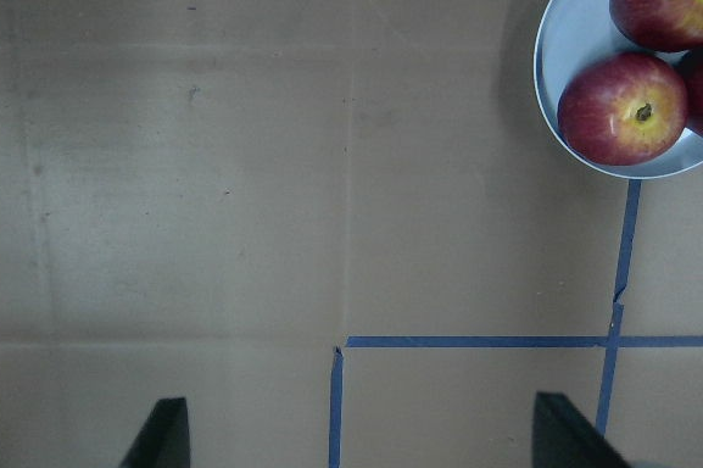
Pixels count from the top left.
Question: What move in the plane normal to the approach direction makes the tool tip face the plate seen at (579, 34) head-on?
Answer: 184 mm to the right, 159 mm up

Question: How far is the plate from me, looking through this camera?
Answer: 425 mm

